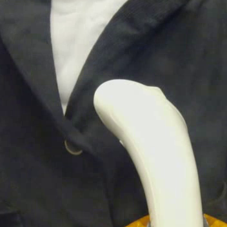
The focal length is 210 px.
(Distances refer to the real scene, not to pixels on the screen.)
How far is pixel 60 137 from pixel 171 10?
0.206 metres

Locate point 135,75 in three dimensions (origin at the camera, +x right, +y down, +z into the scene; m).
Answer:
(0.021, -0.046, 0.220)

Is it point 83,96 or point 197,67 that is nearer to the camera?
point 83,96

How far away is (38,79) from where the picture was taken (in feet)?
0.611

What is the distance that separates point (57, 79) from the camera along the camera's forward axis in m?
0.200

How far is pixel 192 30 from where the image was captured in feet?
0.746

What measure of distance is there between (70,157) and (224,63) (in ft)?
0.739

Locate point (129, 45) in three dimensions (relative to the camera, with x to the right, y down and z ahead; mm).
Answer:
(12, -82, 213)

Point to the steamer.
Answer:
(162, 176)

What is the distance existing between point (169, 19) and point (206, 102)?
127mm

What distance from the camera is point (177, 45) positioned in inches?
8.92

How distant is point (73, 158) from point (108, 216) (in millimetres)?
86

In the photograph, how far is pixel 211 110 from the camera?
23.1 cm

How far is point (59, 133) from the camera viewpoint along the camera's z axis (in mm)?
204

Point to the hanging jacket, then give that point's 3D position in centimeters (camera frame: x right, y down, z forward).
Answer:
(20,144), at (-10.0, 3.3, 20.1)

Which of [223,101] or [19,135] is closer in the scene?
[19,135]

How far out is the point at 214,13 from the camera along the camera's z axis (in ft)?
0.759

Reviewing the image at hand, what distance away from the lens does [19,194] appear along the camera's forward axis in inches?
7.75
